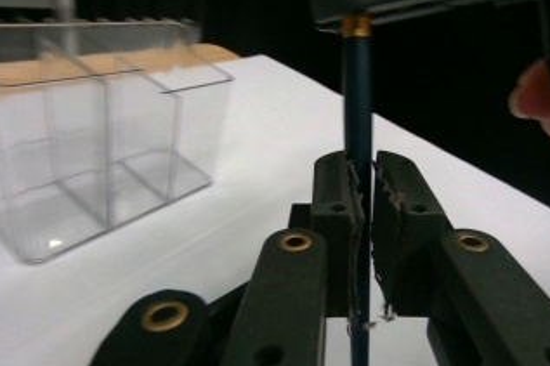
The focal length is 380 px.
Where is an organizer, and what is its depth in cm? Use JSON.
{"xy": [92, 98], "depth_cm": 17.0}
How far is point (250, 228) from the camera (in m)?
0.261
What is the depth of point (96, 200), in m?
0.204
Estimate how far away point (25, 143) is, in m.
0.158
